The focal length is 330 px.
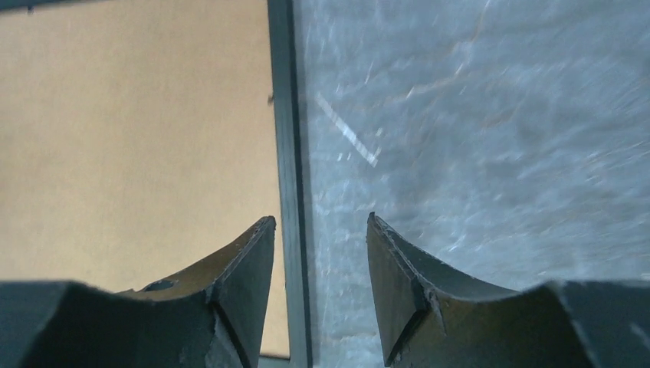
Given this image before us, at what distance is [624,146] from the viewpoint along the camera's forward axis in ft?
0.70

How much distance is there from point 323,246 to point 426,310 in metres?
0.21

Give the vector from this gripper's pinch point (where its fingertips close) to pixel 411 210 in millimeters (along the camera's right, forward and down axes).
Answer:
(68, 102, 2)

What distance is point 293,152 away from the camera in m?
0.26

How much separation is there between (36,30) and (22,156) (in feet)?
0.38

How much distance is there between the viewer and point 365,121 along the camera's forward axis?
24.8 centimetres

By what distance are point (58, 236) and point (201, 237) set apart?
0.515 ft

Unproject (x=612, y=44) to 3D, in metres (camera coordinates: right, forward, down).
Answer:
(0.182, 0.208, -0.089)

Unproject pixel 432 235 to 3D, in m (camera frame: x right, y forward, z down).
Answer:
(0.083, 0.251, 0.038)

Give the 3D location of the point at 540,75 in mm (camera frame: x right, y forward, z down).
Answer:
(144, 218, -73)

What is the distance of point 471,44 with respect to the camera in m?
0.22

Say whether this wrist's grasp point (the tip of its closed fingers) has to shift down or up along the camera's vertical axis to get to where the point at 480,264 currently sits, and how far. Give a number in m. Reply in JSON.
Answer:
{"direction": "down", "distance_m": 0.042}

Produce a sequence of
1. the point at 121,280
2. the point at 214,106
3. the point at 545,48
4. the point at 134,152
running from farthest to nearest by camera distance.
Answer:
the point at 121,280 → the point at 134,152 → the point at 214,106 → the point at 545,48

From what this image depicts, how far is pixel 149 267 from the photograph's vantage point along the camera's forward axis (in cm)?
30.2

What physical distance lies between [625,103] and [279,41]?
235mm

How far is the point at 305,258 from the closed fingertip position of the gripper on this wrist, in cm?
13.4

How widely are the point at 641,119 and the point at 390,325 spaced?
0.23 meters

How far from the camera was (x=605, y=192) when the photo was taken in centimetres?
22.1

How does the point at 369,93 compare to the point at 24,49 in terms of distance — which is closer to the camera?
the point at 369,93

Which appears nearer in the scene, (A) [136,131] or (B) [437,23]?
(B) [437,23]

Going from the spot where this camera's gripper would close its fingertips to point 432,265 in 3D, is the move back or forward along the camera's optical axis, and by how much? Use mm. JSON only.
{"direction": "back", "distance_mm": 61}

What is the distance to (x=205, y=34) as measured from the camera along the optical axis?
254 mm

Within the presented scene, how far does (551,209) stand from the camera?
230 mm

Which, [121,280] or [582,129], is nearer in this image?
[582,129]

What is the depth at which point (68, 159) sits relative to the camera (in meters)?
0.30

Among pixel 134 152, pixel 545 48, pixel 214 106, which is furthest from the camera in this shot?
pixel 134 152

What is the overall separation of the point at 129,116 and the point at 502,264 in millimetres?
321
